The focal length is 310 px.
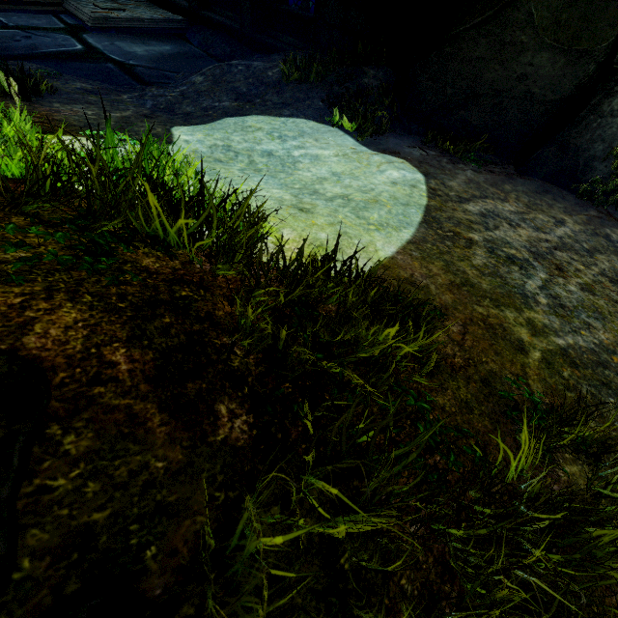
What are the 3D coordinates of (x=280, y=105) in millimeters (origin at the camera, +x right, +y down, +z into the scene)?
(-583, -4163, 6328)

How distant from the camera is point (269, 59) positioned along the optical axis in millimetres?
7449

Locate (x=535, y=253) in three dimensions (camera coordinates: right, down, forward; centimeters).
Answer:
(269, -66, 368)

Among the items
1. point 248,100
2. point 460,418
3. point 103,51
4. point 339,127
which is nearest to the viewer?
point 460,418

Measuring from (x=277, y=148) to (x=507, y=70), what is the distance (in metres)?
3.70

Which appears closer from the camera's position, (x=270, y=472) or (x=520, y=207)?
(x=270, y=472)

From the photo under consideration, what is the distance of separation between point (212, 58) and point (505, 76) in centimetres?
862

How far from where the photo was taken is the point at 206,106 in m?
6.20

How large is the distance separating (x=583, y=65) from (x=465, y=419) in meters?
5.63

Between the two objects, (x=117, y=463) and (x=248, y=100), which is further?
(x=248, y=100)

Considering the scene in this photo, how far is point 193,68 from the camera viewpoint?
8586 mm

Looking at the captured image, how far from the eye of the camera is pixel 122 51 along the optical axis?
8734 millimetres

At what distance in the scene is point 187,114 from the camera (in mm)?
5898

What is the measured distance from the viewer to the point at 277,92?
654cm

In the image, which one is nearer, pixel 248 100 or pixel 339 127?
pixel 339 127

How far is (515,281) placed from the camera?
3.08 meters

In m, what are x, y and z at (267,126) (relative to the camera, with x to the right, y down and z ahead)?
(-0.75, -3.33, 5.66)

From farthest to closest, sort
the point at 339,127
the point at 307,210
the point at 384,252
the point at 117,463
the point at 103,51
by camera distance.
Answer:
the point at 103,51 > the point at 339,127 > the point at 307,210 > the point at 384,252 > the point at 117,463

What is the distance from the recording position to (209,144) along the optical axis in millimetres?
4867

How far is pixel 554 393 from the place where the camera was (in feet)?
6.87

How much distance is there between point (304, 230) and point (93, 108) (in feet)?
16.8

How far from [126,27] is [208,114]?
7.93 metres

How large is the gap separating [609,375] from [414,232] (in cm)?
204
